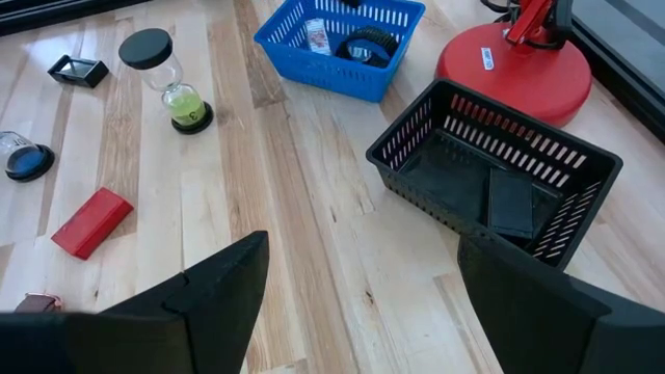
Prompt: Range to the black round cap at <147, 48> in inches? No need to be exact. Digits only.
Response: 12

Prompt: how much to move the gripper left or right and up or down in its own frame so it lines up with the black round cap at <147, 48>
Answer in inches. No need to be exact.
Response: 7 left, 3 up

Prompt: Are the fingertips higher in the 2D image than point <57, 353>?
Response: yes

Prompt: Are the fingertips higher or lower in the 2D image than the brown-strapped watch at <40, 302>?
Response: higher

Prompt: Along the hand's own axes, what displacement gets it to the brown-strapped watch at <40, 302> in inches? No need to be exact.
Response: 10 left, 5 down, 5 forward

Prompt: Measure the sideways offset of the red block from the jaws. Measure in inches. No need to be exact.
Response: 9 left

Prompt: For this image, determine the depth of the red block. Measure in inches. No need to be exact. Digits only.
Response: 12

